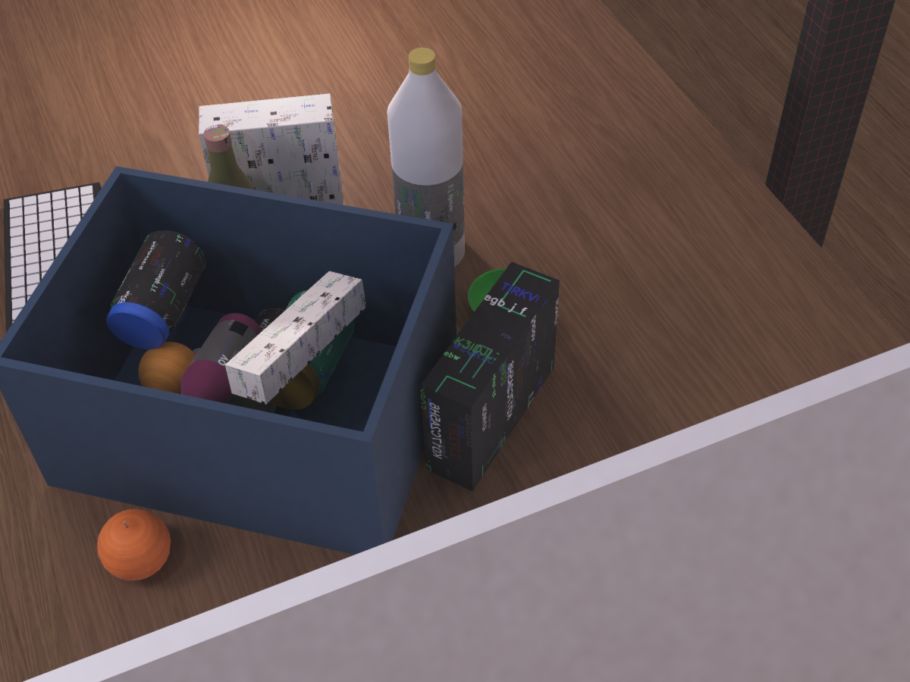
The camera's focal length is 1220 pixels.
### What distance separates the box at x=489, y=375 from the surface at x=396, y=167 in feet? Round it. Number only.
1

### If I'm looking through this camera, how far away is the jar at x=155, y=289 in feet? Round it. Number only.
4

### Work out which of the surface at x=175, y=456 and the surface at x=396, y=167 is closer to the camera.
surface at x=175, y=456

